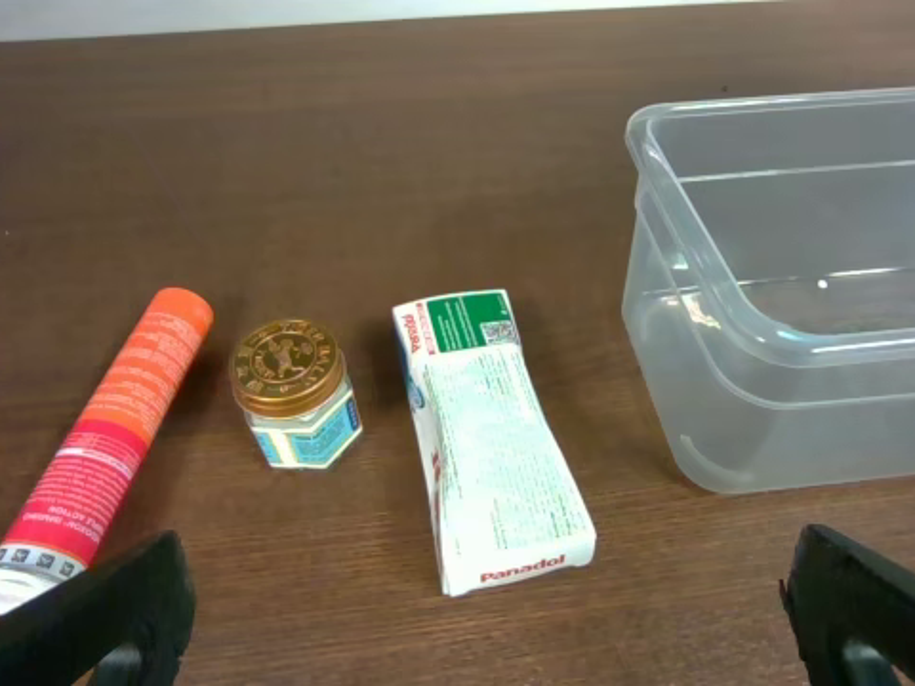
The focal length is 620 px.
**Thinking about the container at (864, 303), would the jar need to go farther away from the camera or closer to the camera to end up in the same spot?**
farther

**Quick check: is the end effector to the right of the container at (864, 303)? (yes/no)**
no

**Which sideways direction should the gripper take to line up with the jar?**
left

